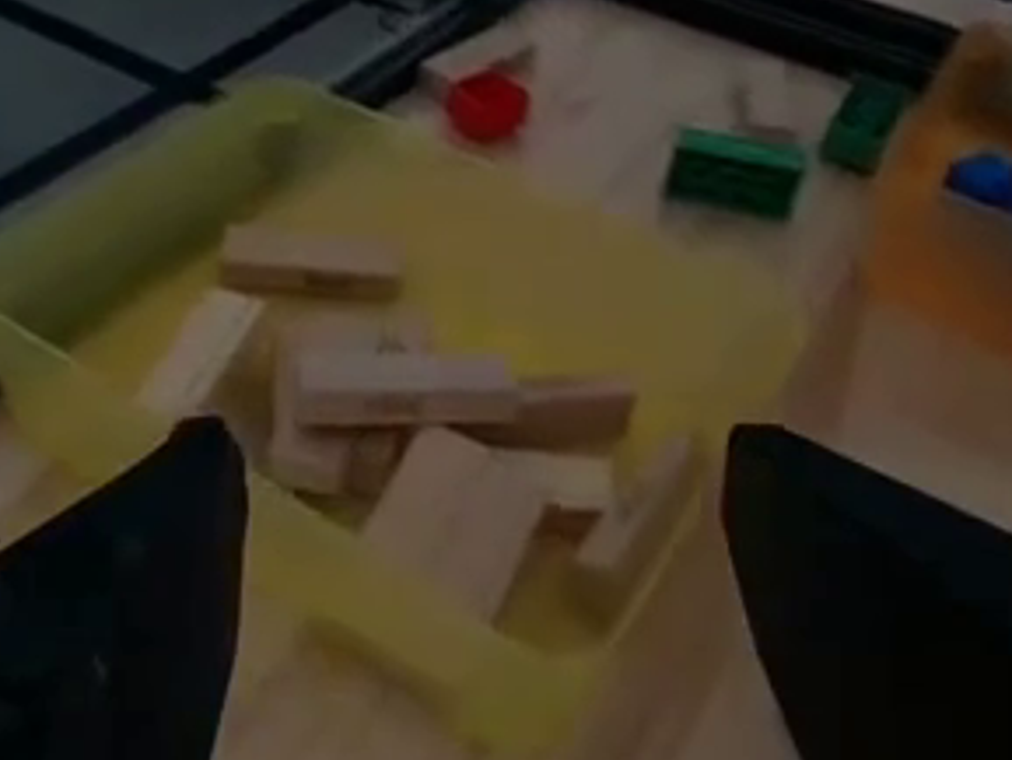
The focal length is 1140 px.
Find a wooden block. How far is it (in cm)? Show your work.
Pixel: (278, 260)
Opposite edges: (221, 257), (400, 267)
Span in the image = √((400 - 221)² + (267 - 257)²) = 179 px
Real span ≈ 7.6 cm
Depth = focal length · real span / span in the image = 1140 · 7.6 / 179 = 48.4 cm
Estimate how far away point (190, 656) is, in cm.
8.5
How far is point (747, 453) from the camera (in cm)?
10.4
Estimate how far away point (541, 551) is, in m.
0.393
